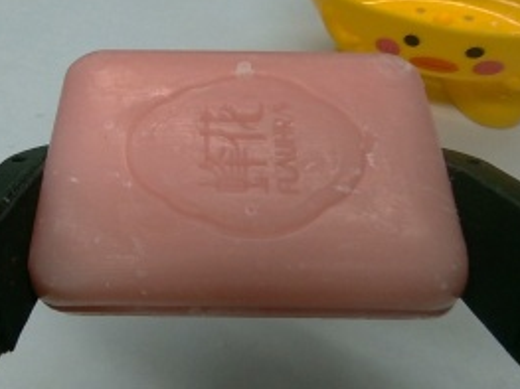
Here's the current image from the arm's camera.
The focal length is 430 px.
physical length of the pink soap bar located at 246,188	2.9 inches
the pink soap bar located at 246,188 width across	2.0 inches
